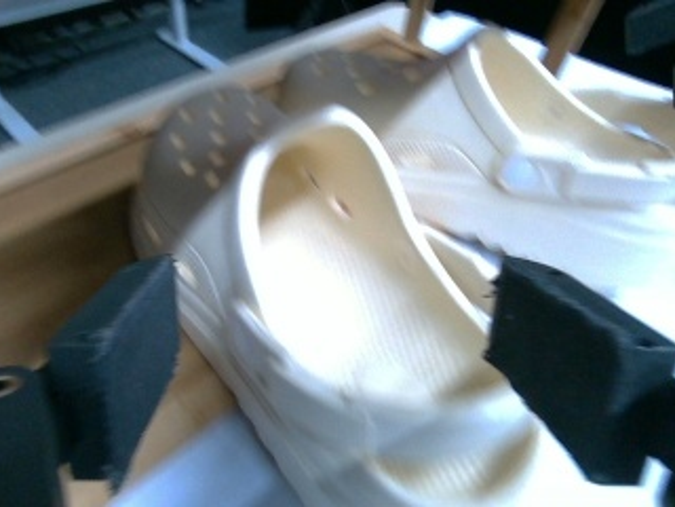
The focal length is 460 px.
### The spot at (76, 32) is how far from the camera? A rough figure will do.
1992 millimeters from the camera.

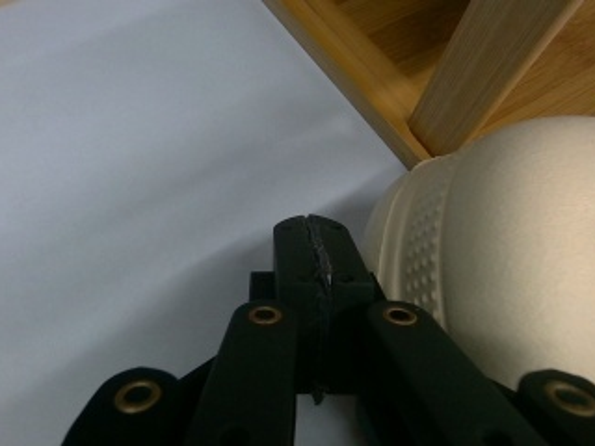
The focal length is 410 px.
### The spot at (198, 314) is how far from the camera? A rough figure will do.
129 millimeters from the camera.

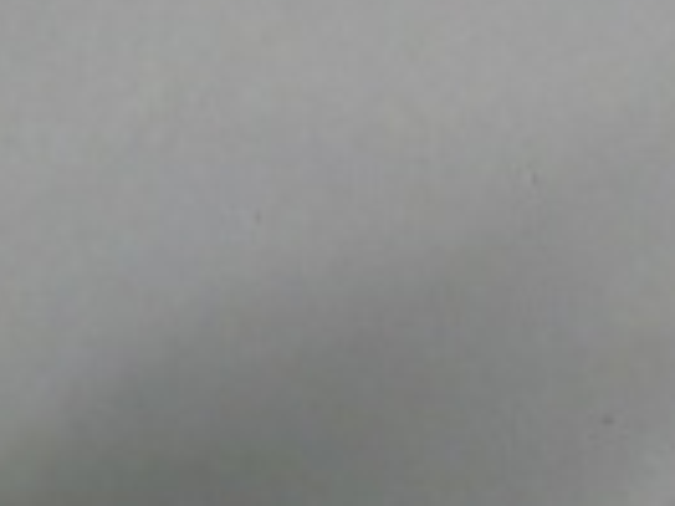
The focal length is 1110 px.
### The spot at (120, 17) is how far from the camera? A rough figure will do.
142 millimeters from the camera.

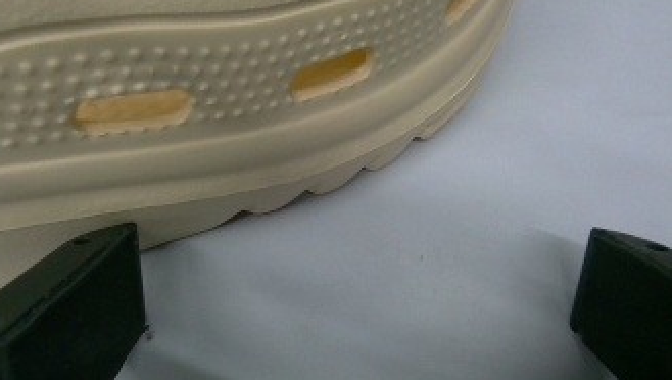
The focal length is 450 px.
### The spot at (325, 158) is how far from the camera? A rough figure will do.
122 millimeters from the camera.

